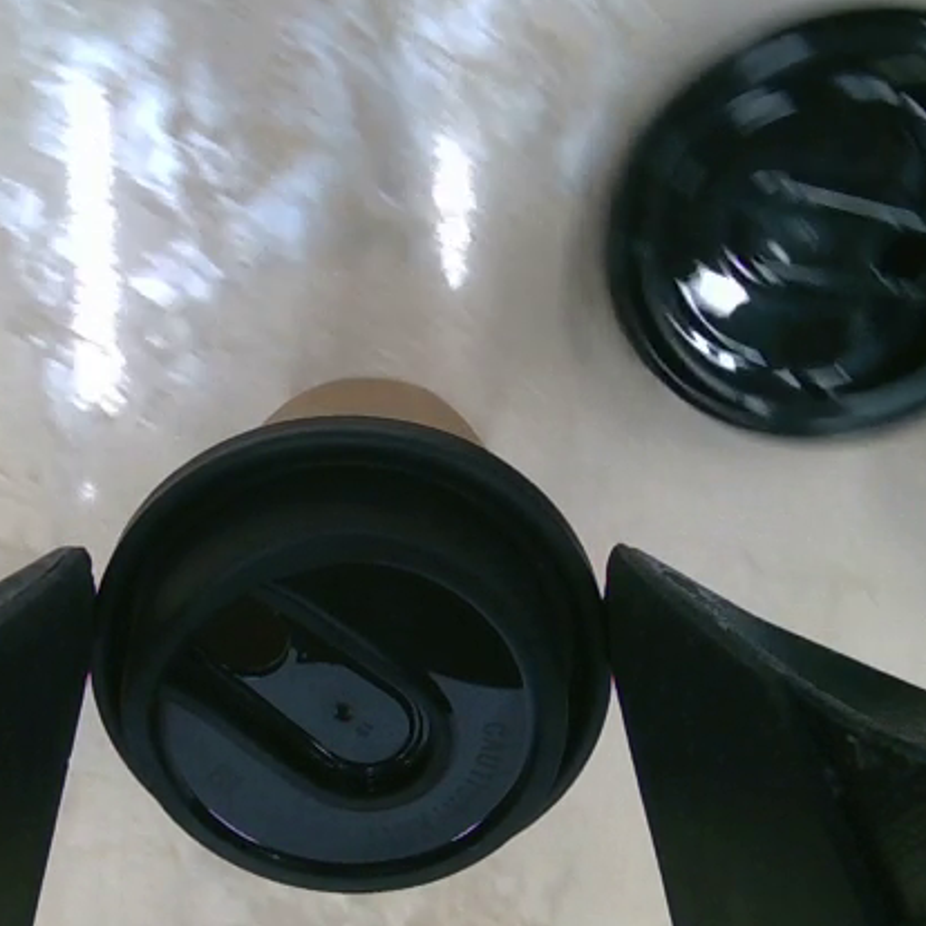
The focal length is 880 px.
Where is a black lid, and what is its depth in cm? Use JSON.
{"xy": [830, 233], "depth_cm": 19.6}
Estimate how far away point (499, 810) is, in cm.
14.2
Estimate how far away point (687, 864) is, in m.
0.110
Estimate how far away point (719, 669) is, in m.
0.099
